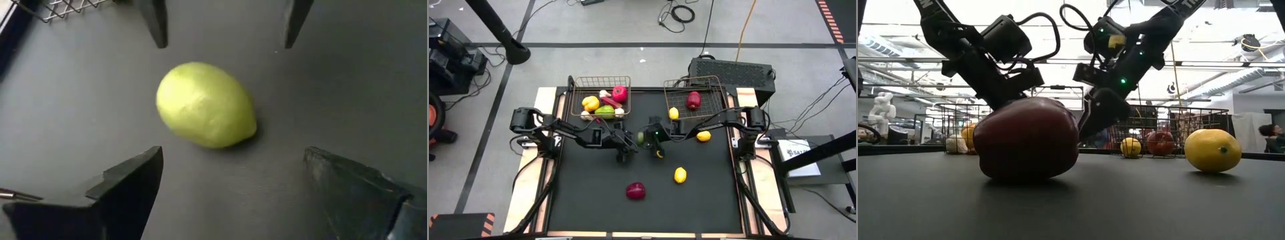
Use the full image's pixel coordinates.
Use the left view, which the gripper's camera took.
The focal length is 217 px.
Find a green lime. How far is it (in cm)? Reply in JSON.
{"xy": [205, 105], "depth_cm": 11.7}
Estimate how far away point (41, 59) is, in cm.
24.9
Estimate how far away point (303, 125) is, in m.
0.135
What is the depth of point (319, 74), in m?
0.145
